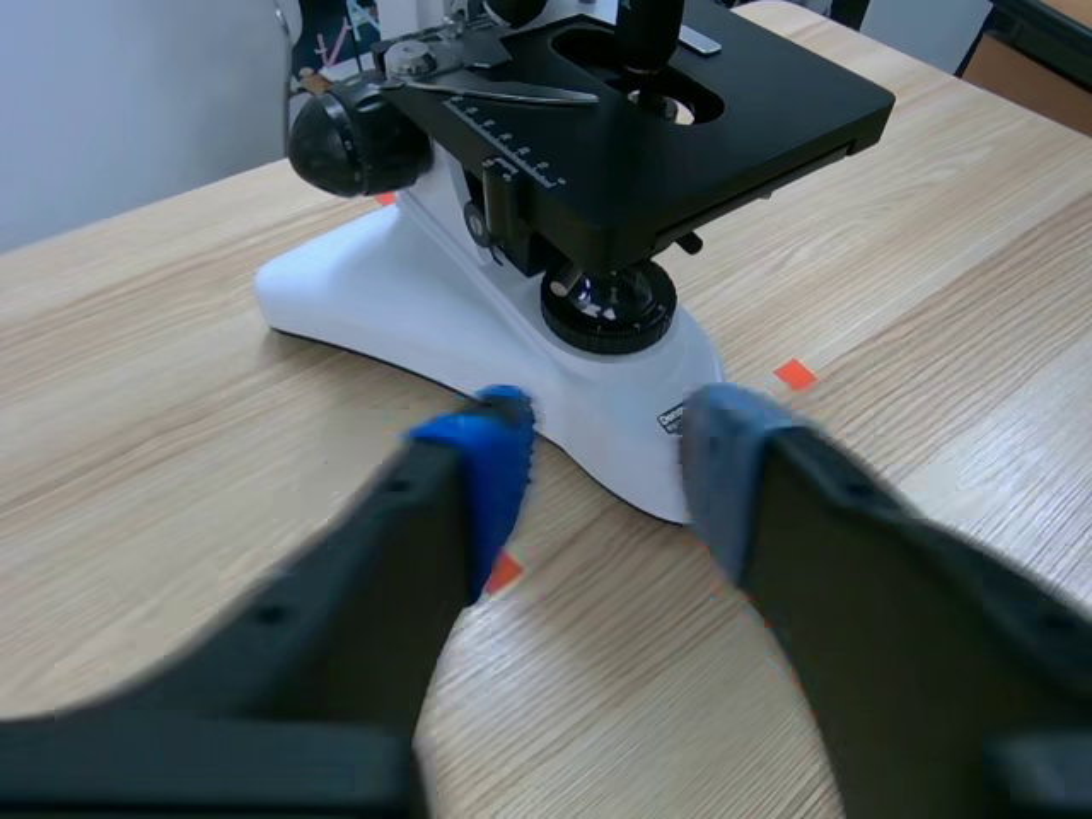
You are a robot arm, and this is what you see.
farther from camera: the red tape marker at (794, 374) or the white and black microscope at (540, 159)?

The red tape marker.

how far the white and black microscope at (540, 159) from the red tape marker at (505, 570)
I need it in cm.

19.4 centimeters.

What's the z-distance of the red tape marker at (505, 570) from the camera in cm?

32.5 centimeters.

